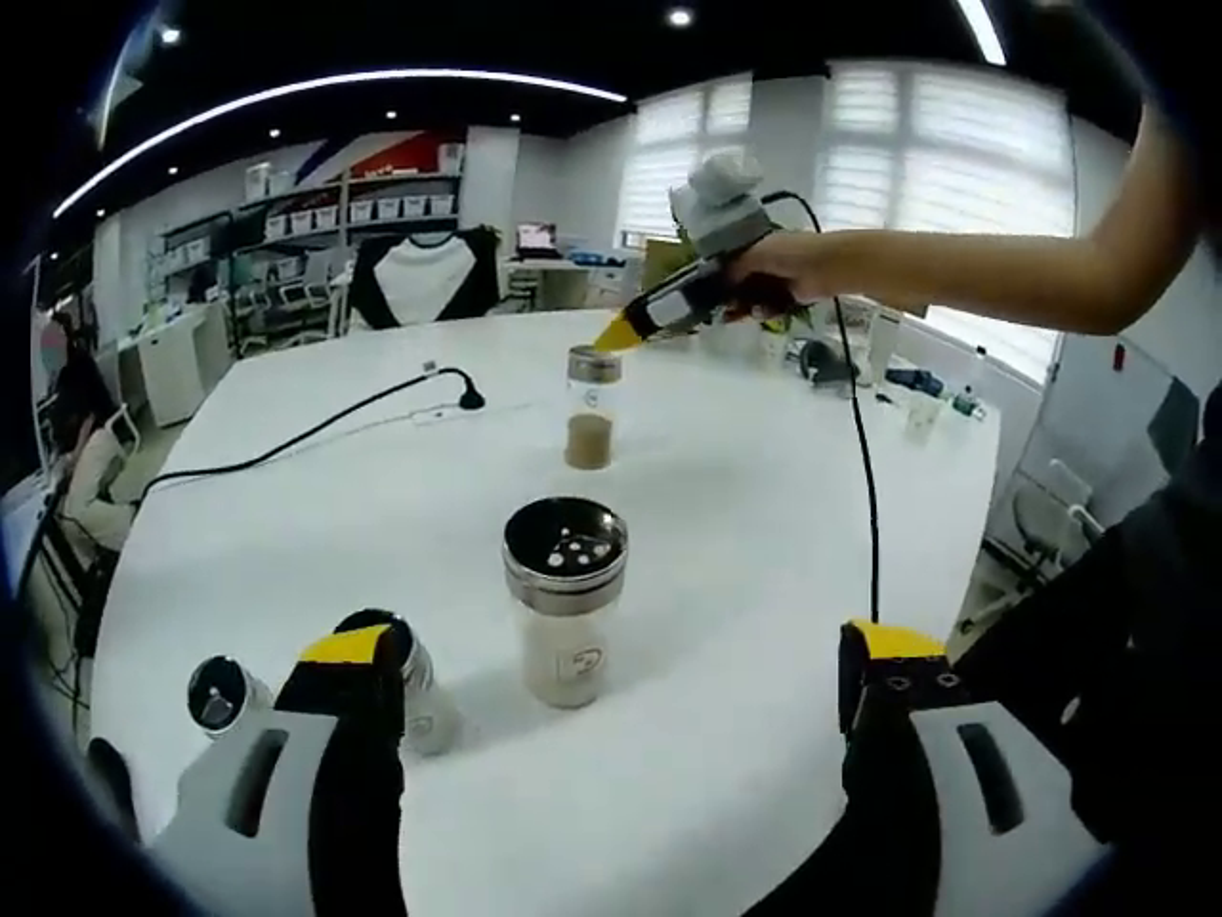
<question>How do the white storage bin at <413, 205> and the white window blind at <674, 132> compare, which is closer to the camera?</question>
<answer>the white window blind</answer>
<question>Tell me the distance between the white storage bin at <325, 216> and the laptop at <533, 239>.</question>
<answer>108.5 inches</answer>
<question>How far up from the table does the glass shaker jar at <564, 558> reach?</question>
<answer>4.8 inches</answer>
